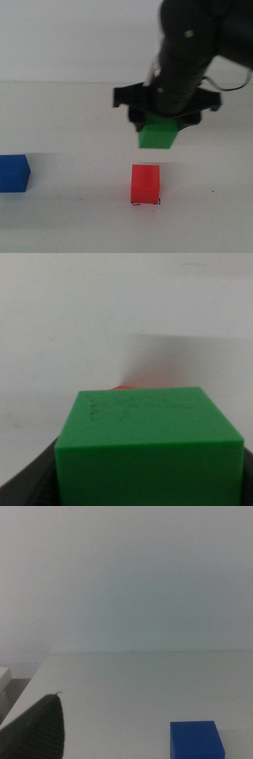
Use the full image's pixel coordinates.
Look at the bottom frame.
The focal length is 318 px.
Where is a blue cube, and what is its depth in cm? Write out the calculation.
Position in the image: (197, 740)
Endpoints: (170, 739), (220, 739)
Span in the image = 220 - 170 = 50 px
Actual span: about 5.3 cm
Depth = focal length * actual span / span in the image = 318 * 5.3 / 50 = 33.7 cm
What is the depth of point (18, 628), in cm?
63.8
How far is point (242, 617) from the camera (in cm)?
62.6
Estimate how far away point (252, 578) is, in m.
0.597
